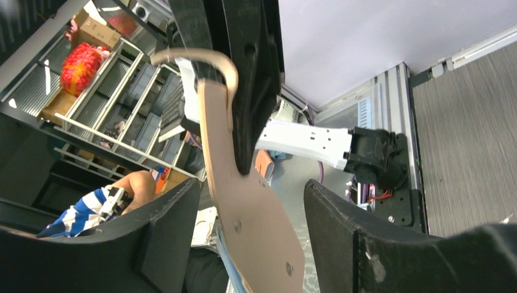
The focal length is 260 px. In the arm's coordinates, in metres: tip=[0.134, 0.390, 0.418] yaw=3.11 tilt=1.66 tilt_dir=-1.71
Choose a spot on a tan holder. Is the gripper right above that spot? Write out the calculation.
Tan holder: pixel (263, 242)
Spot straight below the gripper: below the picture
Gap right in the picture ≈ -0.027 m
Gap up in the picture ≈ -0.014 m, after correcting for the viewing angle (in raw pixels, the point is above the landing spot)
Picture right, in the arm's axes = (cos(yaw), sin(yaw)) = (cos(3.11), sin(3.11)) = (-1.000, 0.032)
Picture up, in the arm's axes = (-sin(yaw), cos(yaw)) = (-0.032, -1.000)
Move = gap right * picture right + gap up * picture up = -0.027 * (-1.000, 0.032) + (-0.014) * (-0.032, -1.000) = (0.027, 0.013) m
Target = tip + move = (0.134, 0.390) + (0.027, 0.013) = (0.161, 0.403) m
Distance to move = sqrt(0.027^2 + 0.013^2) = 0.030 m
Lined up (within 0.02 m)? 0.030 >= 0.02, so no
